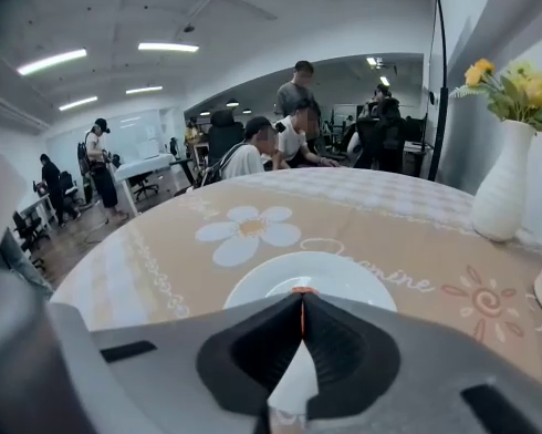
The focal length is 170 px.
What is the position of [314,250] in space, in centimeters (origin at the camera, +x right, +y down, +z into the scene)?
(5.9, 4.7, 22.0)

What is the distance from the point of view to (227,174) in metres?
0.94

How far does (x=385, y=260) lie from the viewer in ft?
0.58

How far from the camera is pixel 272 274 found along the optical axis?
0.18 m

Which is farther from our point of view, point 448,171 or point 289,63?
point 289,63

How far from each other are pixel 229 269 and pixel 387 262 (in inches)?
7.92

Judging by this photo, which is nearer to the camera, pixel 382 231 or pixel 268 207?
pixel 382 231

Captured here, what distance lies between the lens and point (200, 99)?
4746 millimetres

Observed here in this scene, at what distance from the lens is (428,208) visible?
0.26 metres

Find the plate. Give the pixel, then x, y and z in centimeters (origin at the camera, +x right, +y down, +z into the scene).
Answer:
(250, 281), at (-2.3, 6.8, 17.2)

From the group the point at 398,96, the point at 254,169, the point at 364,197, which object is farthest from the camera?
the point at 398,96

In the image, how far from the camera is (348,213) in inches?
11.62

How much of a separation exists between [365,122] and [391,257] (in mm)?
1496

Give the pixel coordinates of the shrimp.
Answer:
(301,289)

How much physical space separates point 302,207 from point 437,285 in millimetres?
266

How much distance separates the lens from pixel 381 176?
0.48 m

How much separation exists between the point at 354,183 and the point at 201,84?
6.26 meters

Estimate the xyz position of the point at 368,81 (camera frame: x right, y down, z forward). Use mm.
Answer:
(2539, -3787, 3287)

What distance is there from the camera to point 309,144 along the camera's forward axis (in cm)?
172.5
